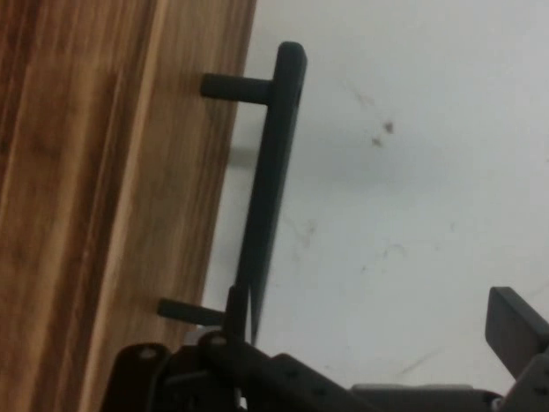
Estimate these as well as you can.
Looking at this photo, what's the depth of the long black bar handle at (271, 178)? Tell me briefly. I'd estimate 11.0in.
Length of the straight line joining point (115, 41) and the long black bar handle at (271, 178)? Tell me briefly. Somewhere around 3.9in.
farther from camera: point (69, 270) or point (493, 18)? Tell me briefly. It would be point (493, 18).
